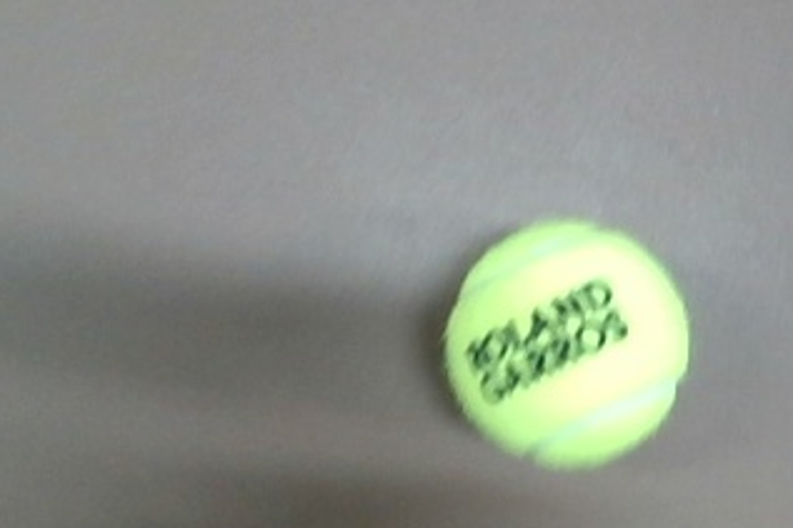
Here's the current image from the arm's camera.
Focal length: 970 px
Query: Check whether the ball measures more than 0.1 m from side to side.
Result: No.
